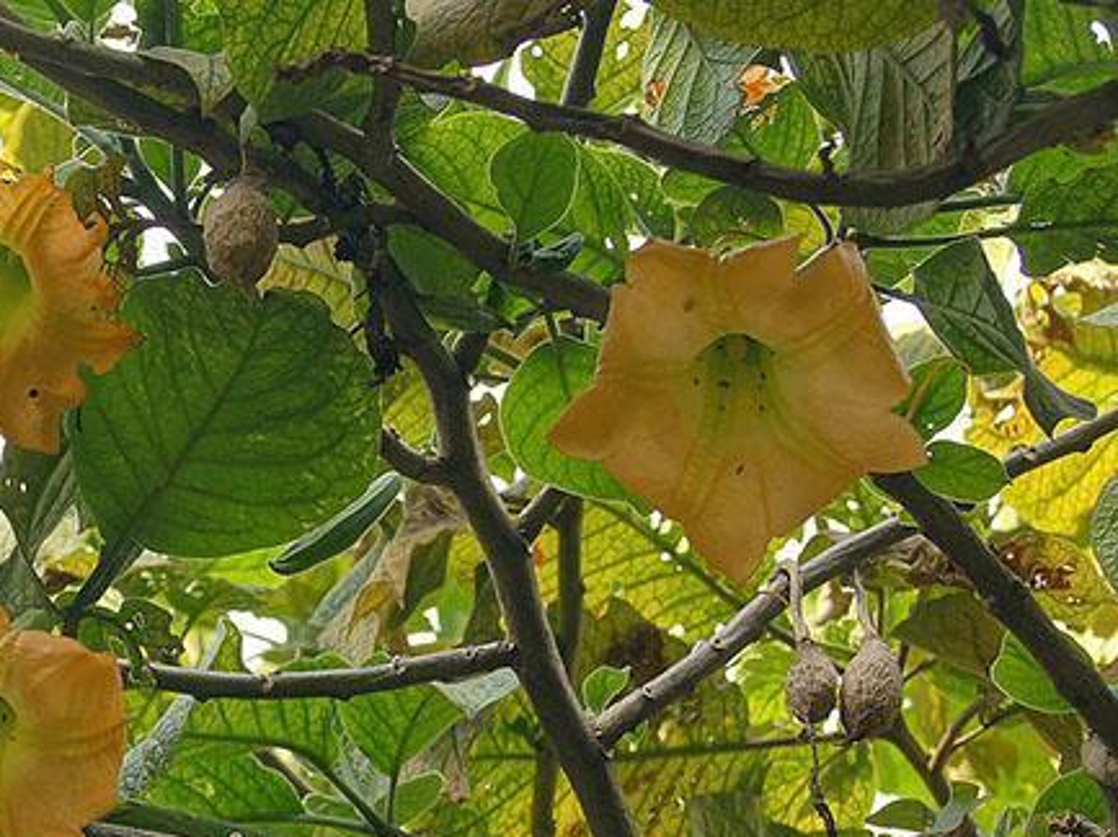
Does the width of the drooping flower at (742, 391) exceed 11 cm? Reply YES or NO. YES
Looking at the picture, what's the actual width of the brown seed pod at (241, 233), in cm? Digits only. 2.9
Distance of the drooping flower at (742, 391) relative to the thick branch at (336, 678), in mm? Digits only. 261
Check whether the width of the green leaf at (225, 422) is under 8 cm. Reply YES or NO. NO
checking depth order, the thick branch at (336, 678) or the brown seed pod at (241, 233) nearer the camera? brown seed pod
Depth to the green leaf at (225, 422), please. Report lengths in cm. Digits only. 146.3
